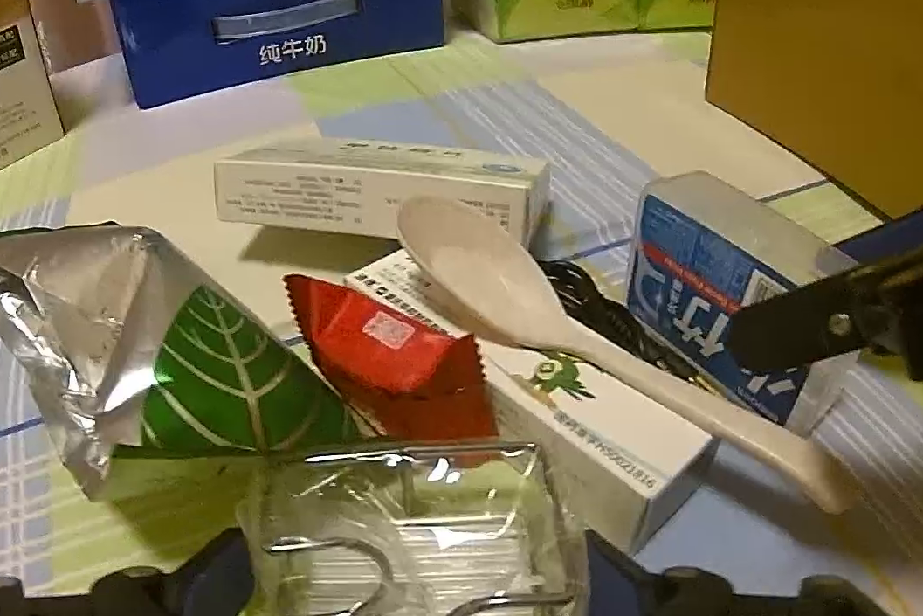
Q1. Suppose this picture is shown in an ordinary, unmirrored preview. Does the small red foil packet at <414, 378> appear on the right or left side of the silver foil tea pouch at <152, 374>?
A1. right

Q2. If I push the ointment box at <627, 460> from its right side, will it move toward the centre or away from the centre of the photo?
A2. toward the centre

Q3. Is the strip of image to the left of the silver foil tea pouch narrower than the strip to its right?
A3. yes

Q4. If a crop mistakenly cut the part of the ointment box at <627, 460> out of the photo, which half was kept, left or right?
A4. left

